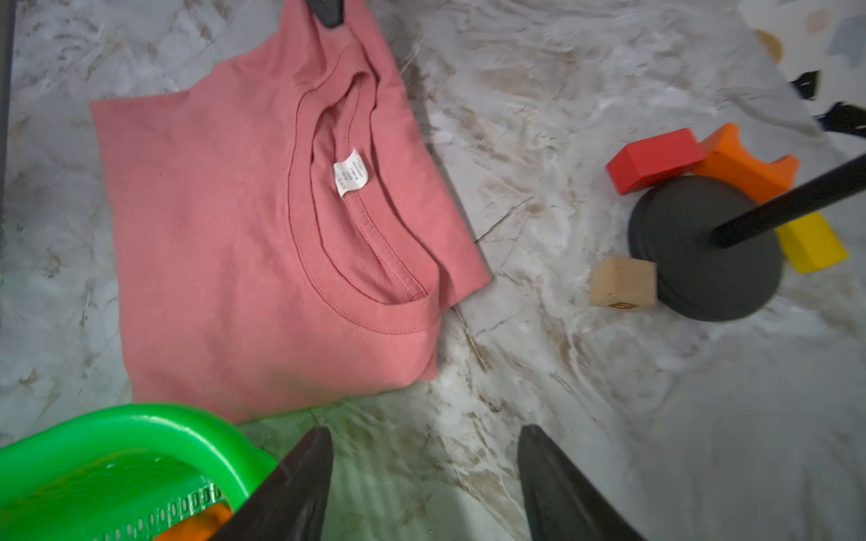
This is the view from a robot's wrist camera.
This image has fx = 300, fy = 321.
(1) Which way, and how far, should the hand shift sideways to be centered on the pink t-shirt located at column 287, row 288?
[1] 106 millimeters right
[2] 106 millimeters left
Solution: 2
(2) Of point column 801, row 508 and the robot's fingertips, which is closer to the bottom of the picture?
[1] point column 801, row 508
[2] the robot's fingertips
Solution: 1
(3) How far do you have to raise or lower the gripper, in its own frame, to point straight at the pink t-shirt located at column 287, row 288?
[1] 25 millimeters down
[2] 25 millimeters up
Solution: 1
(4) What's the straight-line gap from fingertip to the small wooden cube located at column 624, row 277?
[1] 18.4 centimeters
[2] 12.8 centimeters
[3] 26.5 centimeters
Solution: 1
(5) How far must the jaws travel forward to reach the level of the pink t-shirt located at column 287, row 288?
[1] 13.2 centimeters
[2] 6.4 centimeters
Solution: 1
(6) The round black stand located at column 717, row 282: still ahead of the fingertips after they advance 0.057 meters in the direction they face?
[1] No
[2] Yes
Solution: 2
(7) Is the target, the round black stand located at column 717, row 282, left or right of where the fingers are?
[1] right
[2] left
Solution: 1
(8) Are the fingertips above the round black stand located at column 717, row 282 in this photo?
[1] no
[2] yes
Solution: 1
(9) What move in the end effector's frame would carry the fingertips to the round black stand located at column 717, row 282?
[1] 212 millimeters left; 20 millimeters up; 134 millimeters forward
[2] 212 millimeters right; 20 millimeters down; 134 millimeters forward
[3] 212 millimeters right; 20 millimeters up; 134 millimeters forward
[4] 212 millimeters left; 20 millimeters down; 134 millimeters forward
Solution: 2
